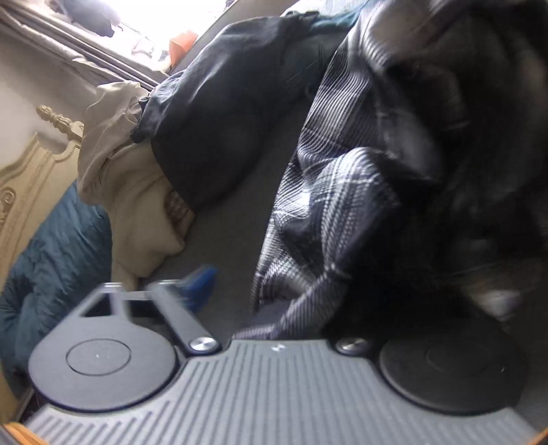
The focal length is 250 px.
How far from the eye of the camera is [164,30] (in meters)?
1.38

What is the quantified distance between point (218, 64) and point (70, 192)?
0.84m

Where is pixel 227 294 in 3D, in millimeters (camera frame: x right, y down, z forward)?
(-53, 91, 264)

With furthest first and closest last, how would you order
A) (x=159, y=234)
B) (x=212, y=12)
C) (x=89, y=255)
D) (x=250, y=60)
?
(x=212, y=12)
(x=89, y=255)
(x=159, y=234)
(x=250, y=60)

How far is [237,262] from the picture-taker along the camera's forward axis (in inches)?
10.80

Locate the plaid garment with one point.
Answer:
(328, 191)

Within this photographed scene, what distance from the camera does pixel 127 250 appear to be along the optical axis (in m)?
0.41

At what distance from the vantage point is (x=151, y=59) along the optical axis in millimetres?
1447

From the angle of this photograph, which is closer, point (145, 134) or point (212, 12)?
point (145, 134)

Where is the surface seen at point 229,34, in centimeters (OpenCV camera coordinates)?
(-6.5, -24.6, 28.6)

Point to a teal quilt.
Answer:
(51, 260)

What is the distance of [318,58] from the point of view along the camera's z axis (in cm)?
28.5

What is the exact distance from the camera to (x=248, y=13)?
1080 mm

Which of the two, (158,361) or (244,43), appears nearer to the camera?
(158,361)

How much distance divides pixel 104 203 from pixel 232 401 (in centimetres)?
48.1

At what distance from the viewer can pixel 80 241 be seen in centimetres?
60.7

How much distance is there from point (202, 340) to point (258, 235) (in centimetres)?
20.4

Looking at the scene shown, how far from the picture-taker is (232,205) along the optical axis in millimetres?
324

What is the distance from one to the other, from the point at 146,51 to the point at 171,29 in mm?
247
